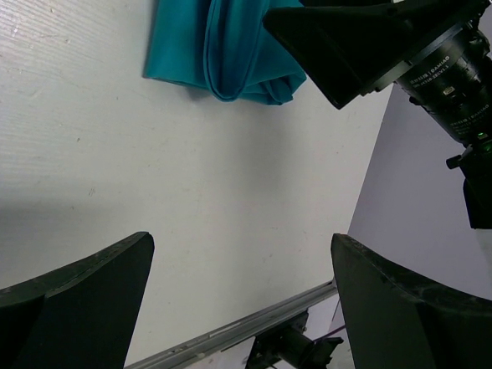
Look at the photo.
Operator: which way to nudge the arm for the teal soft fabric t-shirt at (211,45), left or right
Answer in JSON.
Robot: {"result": "left"}
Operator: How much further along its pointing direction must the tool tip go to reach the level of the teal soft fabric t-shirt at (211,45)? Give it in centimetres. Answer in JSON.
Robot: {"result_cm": 20.3}
